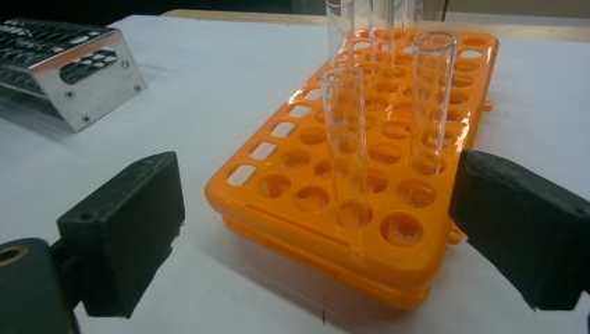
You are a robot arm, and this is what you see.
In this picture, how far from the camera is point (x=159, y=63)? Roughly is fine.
44 cm
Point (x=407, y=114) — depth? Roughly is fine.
19 cm
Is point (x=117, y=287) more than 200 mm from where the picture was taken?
no
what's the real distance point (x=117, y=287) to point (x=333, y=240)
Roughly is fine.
9 cm
